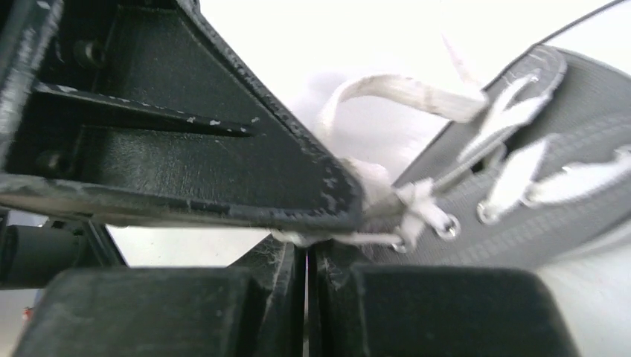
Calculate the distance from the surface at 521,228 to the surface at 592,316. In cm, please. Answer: They're about 5.9 centimetres apart.
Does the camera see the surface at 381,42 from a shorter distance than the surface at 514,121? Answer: no
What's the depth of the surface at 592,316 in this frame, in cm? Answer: 13.5 centimetres from the camera.
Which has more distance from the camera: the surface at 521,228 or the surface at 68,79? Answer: The surface at 521,228 is deeper.
